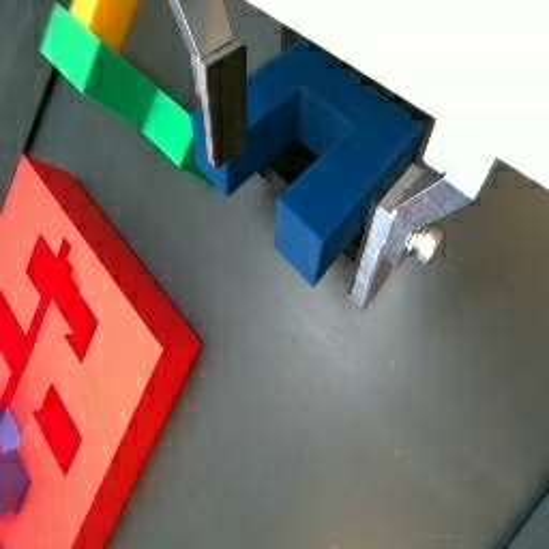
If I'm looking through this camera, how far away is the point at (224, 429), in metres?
Around 0.285 m.

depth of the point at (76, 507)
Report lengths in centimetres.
Around 27.8 cm.

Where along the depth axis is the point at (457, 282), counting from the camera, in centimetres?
Around 21.9 cm.

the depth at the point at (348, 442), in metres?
Around 0.242 m.

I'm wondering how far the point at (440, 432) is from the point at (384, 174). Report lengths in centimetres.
Around 13.2 cm.

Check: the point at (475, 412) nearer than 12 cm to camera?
No.

